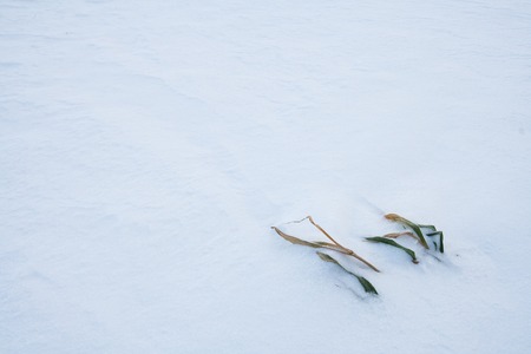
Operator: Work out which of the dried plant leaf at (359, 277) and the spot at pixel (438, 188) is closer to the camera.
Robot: the dried plant leaf at (359, 277)
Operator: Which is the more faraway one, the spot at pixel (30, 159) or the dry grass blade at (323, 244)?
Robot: the spot at pixel (30, 159)
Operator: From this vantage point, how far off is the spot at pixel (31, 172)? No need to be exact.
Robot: 111 centimetres
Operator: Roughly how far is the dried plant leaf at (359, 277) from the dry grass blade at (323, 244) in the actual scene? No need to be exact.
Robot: 10 centimetres
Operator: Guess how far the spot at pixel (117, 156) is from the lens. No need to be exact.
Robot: 118 centimetres
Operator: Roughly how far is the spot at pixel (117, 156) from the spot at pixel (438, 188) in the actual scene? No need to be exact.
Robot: 85 centimetres
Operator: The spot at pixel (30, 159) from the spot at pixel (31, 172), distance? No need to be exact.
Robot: 5 centimetres
